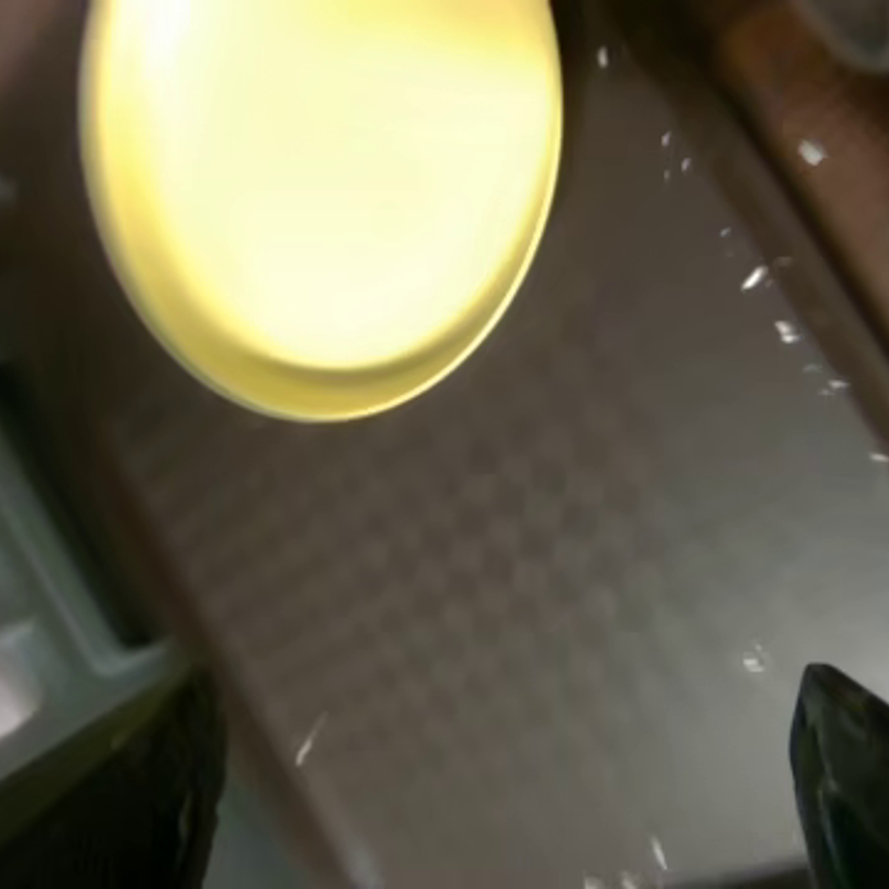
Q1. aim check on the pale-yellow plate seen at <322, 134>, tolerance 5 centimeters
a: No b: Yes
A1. a

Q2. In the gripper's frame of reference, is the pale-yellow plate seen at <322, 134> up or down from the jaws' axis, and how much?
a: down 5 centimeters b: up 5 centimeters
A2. b

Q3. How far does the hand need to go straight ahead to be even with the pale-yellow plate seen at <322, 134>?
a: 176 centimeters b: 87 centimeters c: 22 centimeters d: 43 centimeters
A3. c

